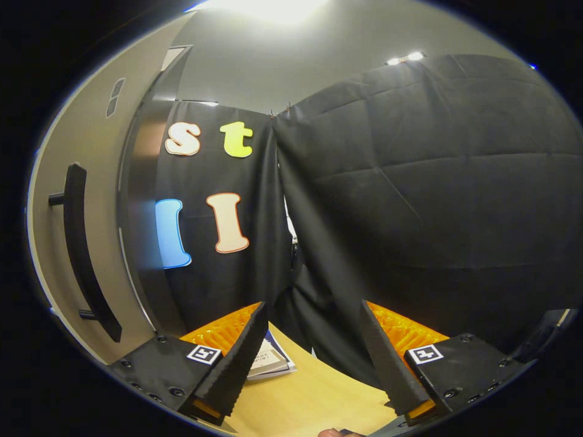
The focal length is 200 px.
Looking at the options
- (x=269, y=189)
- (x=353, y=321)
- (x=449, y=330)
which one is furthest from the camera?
(x=269, y=189)

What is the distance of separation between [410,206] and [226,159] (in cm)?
86.4

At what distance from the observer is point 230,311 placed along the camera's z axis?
0.791 metres

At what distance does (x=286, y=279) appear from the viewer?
3.184ft

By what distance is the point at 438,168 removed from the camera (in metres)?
0.409

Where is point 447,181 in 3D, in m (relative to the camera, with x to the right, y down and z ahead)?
(0.427, -0.121, 0.392)

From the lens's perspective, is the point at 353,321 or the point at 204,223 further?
the point at 204,223

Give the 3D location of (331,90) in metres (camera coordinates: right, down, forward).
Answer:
(0.164, -0.679, 0.695)

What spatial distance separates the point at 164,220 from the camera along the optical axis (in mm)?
629

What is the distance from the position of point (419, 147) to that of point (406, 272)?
452mm

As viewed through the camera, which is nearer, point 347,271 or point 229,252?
point 347,271

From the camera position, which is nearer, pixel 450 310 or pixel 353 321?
pixel 450 310

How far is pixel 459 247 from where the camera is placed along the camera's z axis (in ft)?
1.232

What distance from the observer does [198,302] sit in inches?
27.94

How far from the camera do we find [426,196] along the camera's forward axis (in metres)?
0.447

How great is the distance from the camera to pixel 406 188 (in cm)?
49.3

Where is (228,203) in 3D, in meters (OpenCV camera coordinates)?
(-0.304, -0.080, 0.878)

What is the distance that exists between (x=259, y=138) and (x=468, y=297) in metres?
1.272

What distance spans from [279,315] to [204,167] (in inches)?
37.37

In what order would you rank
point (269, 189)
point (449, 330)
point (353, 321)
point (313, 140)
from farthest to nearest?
point (269, 189), point (313, 140), point (353, 321), point (449, 330)

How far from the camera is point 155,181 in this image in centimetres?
47.0

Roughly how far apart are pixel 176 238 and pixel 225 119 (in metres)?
0.767

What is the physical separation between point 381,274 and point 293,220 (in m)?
0.515
